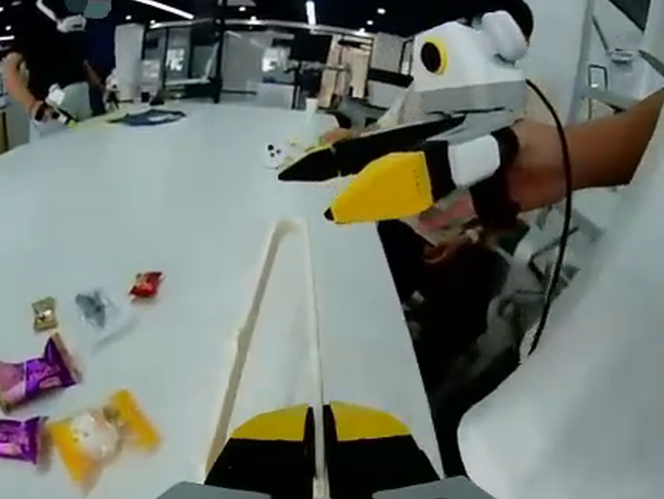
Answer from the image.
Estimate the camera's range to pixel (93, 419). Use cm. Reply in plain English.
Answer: From where the picture was taken, pixel (93, 419) is about 14.7 centimetres away.
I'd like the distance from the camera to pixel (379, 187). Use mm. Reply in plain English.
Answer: The z-distance from the camera to pixel (379, 187) is 135 millimetres.
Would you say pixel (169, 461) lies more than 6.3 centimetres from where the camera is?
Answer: Yes
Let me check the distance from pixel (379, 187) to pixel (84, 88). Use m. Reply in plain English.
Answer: A string stretched from pixel (379, 187) to pixel (84, 88) would measure 1.631 metres.
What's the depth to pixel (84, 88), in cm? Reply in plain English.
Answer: Pixel (84, 88) has a depth from the camera of 104.3 centimetres.
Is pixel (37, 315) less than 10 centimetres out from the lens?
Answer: No
